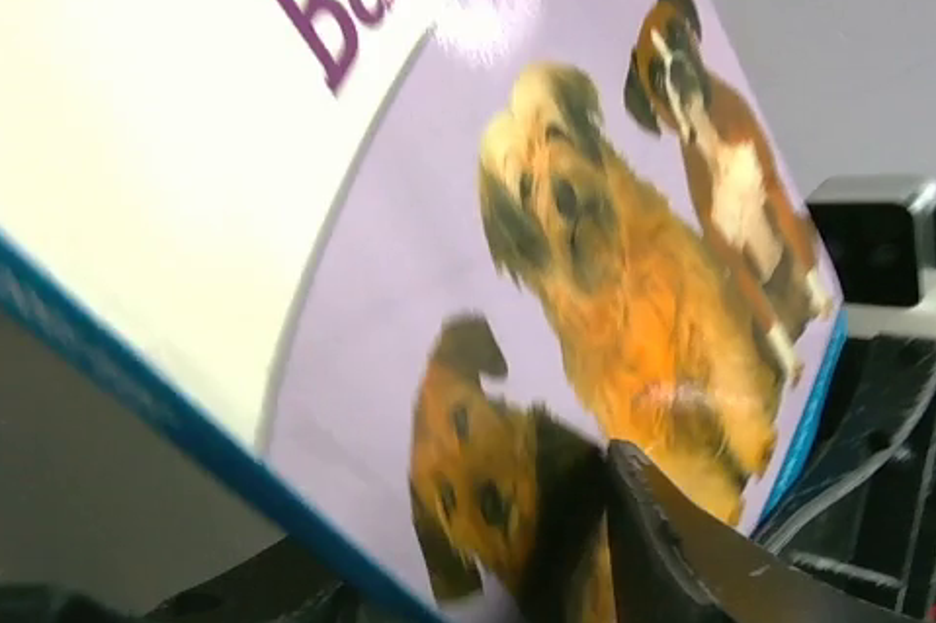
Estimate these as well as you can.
The distance separating the flat-lying dog book from the fingertips is 6.2cm.
